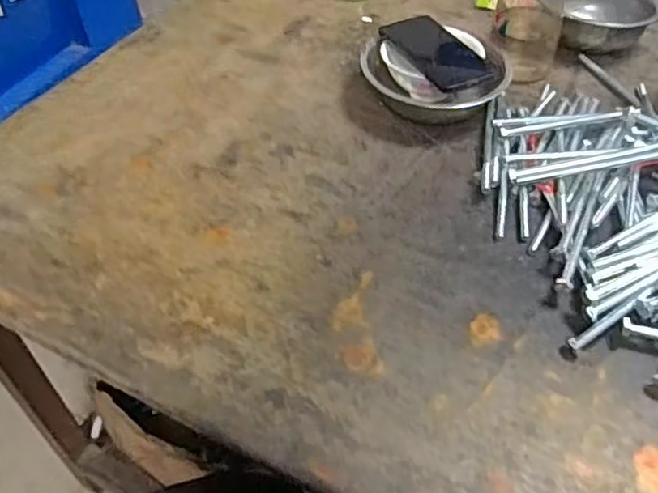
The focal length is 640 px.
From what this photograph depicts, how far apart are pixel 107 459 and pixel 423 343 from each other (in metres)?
0.787

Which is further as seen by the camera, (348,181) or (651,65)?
(651,65)

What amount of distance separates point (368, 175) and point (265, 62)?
0.879 feet

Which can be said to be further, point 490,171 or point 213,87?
point 213,87

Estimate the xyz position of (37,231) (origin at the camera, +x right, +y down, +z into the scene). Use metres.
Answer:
(-0.301, -0.020, 0.690)

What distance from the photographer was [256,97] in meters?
0.827

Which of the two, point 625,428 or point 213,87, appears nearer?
point 625,428

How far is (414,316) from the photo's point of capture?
60.1 centimetres

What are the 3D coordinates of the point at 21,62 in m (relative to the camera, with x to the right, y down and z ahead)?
(-0.851, -0.520, 1.798)

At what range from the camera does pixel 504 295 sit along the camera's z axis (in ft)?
2.009

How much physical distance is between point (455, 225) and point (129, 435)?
64.8 centimetres

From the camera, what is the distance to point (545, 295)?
61.3 cm

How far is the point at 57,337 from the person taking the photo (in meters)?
0.597

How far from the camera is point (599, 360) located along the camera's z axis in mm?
567

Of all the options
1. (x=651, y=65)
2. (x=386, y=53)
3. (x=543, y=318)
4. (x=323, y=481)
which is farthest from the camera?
(x=651, y=65)

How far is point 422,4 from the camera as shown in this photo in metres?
0.997

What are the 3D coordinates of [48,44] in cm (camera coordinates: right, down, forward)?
(-80.2, -58.8, 184.6)

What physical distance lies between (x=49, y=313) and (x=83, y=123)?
0.279 m

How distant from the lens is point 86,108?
80.9cm

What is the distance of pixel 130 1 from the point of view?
203.7 centimetres

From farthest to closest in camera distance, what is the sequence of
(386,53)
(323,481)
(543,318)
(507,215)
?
(386,53), (507,215), (543,318), (323,481)

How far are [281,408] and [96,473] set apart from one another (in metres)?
0.751

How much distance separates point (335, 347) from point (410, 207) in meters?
0.192
